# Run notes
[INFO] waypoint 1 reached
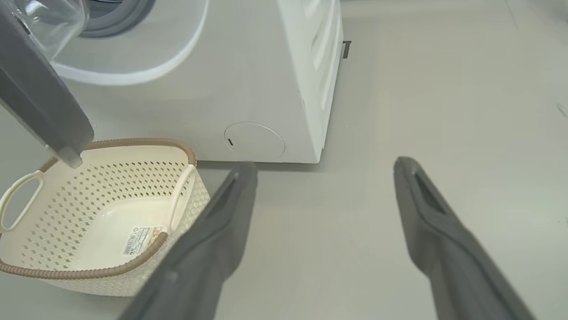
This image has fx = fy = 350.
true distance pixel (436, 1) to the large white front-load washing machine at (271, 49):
740 mm.
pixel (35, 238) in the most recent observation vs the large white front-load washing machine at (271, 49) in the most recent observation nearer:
The large white front-load washing machine at (271, 49) in the most recent observation.
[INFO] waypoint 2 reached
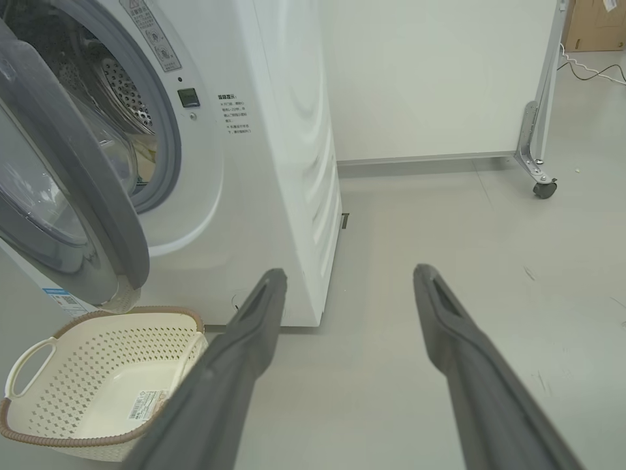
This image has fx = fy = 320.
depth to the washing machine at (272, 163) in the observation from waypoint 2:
433 mm.
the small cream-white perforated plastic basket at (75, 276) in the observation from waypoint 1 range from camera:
479 mm.
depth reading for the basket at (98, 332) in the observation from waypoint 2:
652 mm.
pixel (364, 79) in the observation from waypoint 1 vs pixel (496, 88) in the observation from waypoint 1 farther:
Pixel (364, 79) in the observation from waypoint 1.
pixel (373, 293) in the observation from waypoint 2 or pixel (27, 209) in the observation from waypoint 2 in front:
Pixel (27, 209) in the observation from waypoint 2.
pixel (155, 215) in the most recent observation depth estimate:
560 mm.
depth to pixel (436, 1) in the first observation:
941 mm.
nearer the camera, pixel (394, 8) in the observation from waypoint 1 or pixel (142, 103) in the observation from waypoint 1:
Pixel (142, 103) in the observation from waypoint 1.
